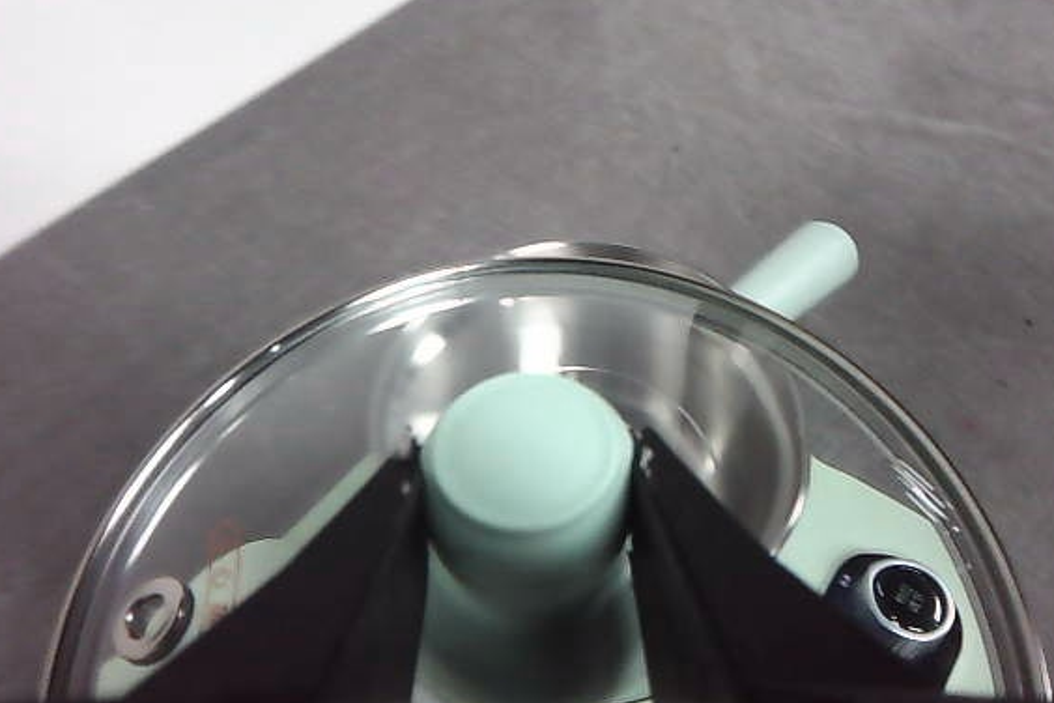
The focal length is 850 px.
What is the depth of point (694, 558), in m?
0.09
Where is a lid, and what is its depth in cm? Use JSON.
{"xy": [316, 410], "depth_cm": 18.2}
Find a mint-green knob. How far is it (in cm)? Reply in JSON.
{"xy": [527, 455], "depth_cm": 11.5}
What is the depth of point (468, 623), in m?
0.12
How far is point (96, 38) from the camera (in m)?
0.53
